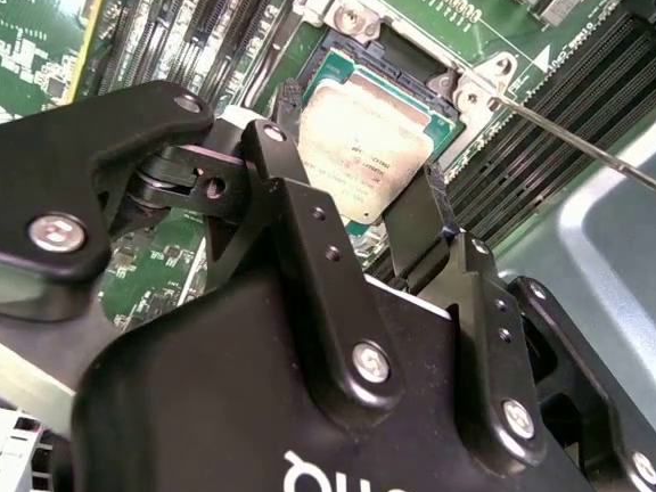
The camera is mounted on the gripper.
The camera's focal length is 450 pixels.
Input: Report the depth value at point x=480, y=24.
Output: I'd say 133 millimetres.
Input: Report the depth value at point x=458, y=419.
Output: I'd say 77 millimetres.
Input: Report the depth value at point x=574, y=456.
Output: I'd say 96 millimetres.
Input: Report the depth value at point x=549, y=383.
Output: I'd say 110 millimetres.
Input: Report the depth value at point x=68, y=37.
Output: I'd say 128 millimetres.
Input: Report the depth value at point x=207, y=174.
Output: I'd say 108 millimetres.
